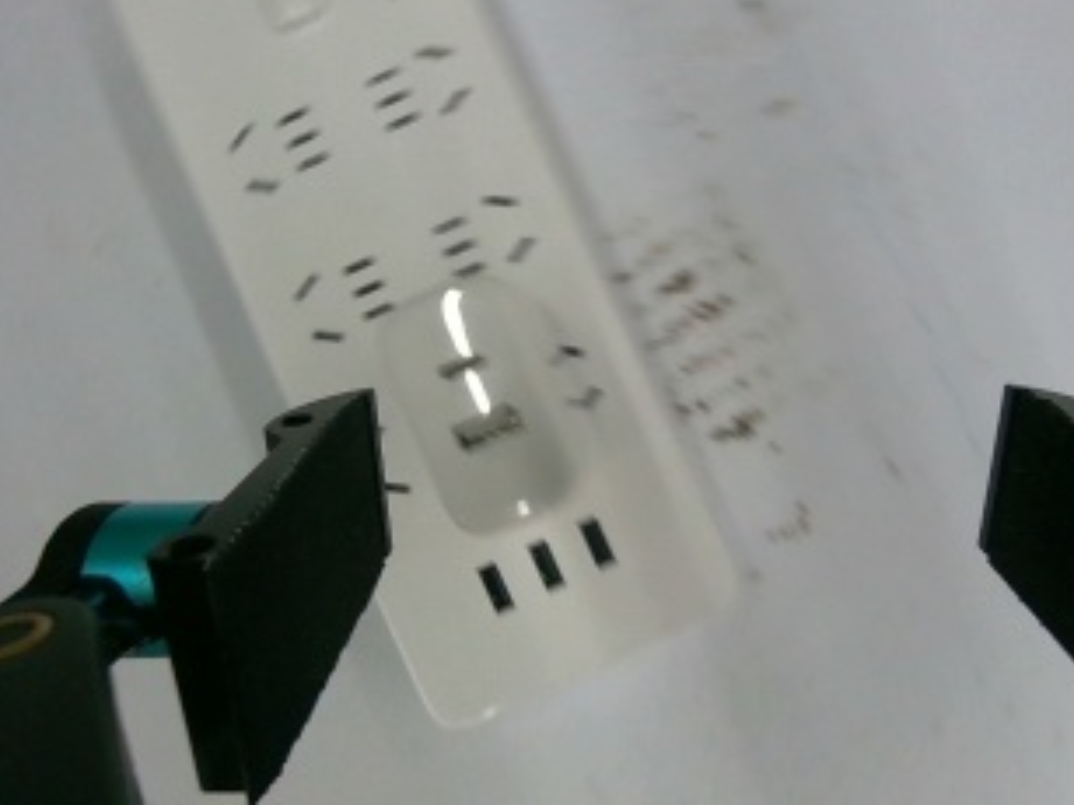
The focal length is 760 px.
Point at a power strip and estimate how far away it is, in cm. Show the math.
Location: (379, 183)
Edges: (272, 359), (578, 220)
Span in pixels = sqrt((578 - 272)**2 + (359 - 220)**2) = 336 px
True span ~ 8.5 cm
Distance = focal length * true span / span in pixels = 760 * 8.5 / 336 = 19.2 cm
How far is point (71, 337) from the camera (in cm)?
22.0
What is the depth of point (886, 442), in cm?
22.3
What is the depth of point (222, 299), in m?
0.221
